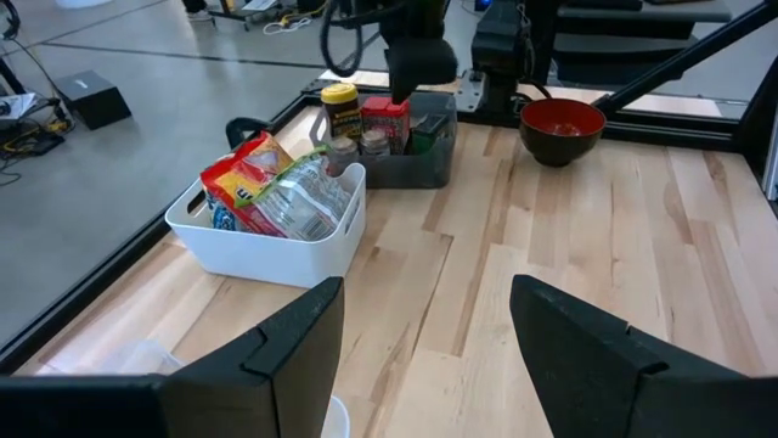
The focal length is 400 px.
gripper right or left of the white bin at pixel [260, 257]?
right
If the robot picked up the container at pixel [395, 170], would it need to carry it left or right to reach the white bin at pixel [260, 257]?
left
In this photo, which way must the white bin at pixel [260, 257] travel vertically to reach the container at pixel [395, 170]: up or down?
up
